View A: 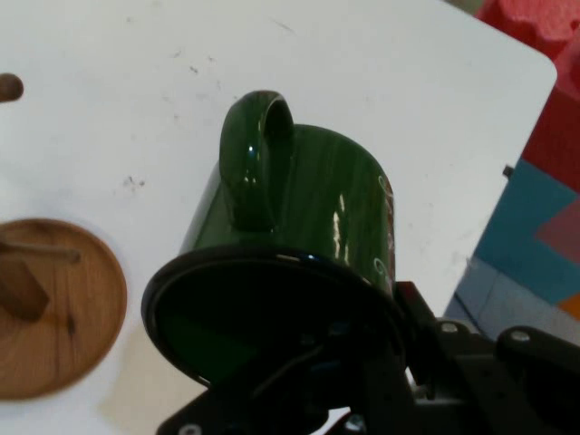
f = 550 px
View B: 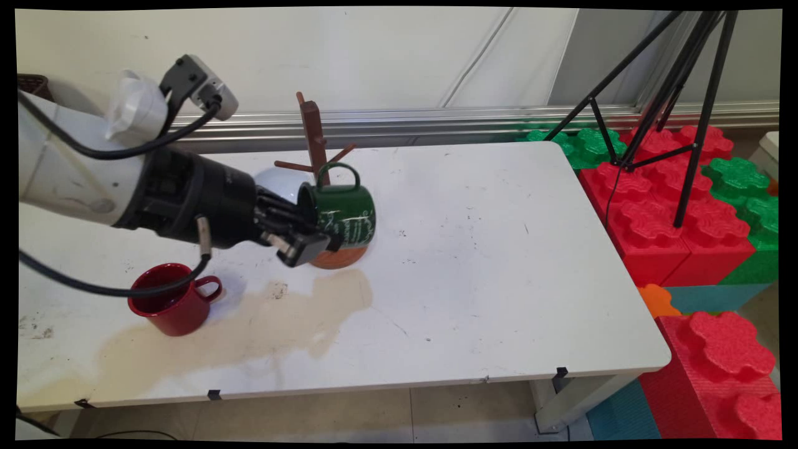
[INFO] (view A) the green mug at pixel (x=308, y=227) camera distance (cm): 14.6
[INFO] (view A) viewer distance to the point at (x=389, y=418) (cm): 9.7
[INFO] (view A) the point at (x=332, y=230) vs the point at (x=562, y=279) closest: point at (x=332, y=230)
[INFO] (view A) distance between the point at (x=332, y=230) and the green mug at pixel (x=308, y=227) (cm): 0.7
